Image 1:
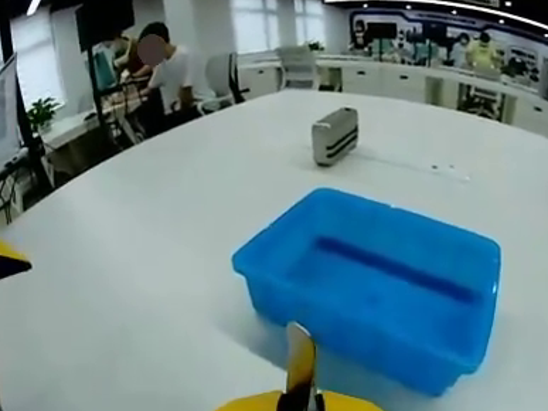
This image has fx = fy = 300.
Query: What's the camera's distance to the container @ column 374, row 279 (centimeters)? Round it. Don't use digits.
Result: twenty-three centimetres
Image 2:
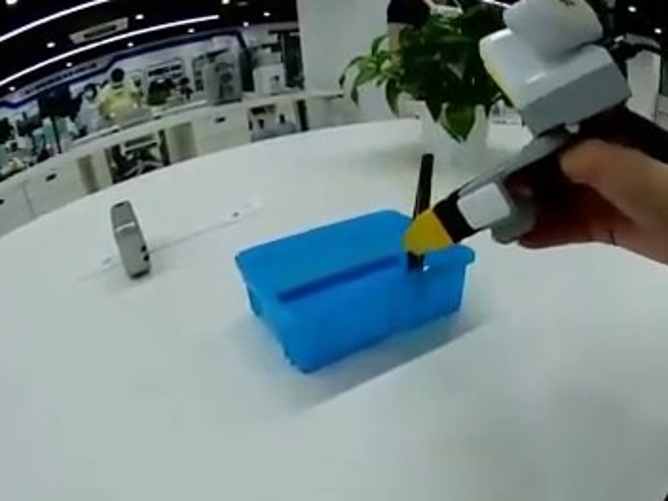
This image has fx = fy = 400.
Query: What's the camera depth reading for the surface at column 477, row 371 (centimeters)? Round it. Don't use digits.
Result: twenty-six centimetres
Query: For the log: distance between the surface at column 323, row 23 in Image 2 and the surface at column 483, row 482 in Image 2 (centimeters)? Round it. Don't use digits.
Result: three hundred twenty-six centimetres
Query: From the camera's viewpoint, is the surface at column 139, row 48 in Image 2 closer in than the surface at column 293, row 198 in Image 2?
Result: nope
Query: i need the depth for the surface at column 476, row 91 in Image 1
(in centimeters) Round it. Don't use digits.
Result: three hundred thirty-one centimetres
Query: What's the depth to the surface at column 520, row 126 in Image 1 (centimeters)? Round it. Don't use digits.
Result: one hundred sixty-three centimetres
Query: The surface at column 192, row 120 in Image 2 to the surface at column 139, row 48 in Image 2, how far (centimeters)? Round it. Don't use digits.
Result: two hundred eighty-one centimetres
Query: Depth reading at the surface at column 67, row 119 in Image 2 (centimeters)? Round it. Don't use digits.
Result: three hundred seventy-one centimetres
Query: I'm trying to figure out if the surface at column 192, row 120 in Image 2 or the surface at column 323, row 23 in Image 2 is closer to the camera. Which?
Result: the surface at column 192, row 120 in Image 2
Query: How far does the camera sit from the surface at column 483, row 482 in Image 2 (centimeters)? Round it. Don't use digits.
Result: eighteen centimetres
